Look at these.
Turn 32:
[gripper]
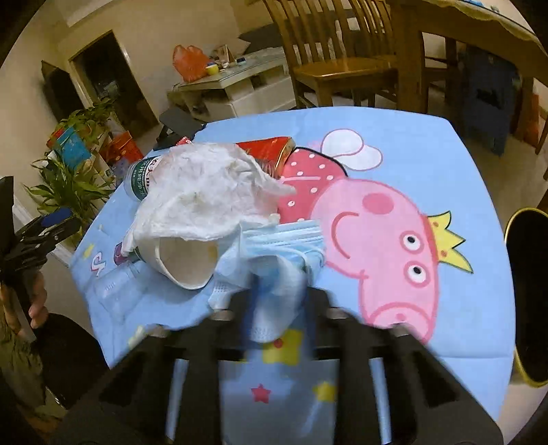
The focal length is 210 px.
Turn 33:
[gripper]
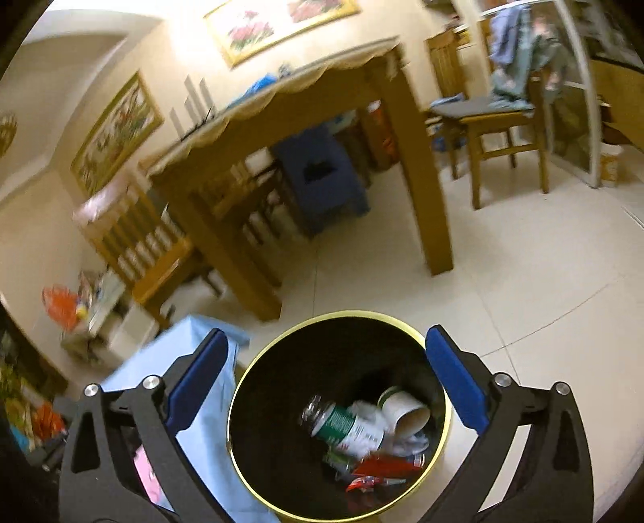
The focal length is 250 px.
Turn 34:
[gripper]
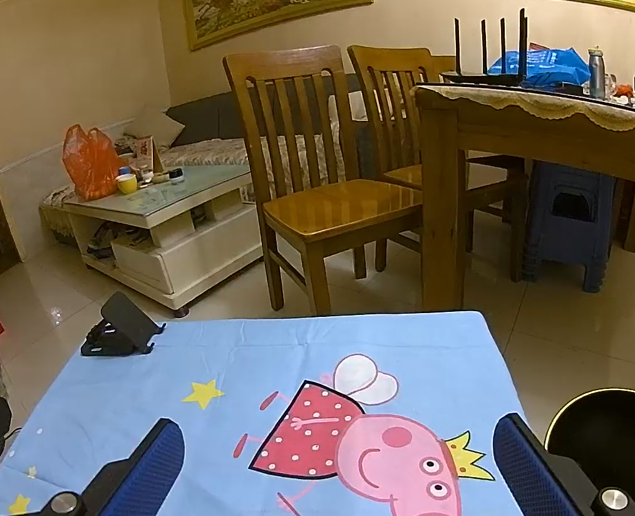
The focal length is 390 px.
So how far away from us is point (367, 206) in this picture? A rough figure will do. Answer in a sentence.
The depth is 105 cm.
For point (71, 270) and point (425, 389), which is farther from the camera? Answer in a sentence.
Point (71, 270) is the farther one.
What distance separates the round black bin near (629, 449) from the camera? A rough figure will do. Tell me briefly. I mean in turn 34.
35 cm or so.
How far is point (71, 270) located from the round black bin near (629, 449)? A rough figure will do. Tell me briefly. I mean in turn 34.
Somewhere around 277 cm.
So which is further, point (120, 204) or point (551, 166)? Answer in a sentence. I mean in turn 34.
Point (120, 204) sits farther back.
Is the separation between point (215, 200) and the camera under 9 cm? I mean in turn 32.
No.
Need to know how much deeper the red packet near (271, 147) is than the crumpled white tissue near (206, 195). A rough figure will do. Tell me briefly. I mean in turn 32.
Approximately 8 cm.
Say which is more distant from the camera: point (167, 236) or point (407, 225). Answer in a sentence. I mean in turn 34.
That's point (167, 236).
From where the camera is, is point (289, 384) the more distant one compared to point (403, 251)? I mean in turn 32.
No.
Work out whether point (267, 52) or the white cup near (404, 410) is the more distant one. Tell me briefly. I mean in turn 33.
Point (267, 52).
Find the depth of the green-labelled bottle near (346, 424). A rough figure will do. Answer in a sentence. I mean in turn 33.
The green-labelled bottle near (346, 424) sits about 28 cm away.
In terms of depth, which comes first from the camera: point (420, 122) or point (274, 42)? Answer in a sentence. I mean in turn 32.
It's point (420, 122).
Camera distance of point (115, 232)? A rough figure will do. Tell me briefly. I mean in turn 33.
About 88 cm.
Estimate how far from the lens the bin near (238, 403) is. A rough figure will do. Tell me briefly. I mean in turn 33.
Estimated at 25 cm.
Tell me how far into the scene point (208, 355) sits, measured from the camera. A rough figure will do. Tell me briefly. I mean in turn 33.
Approximately 9 cm.
